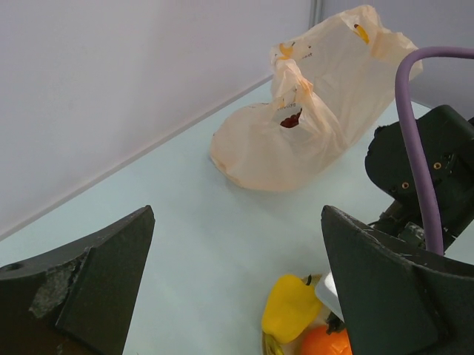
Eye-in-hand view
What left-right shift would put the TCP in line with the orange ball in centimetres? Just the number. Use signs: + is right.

10.7

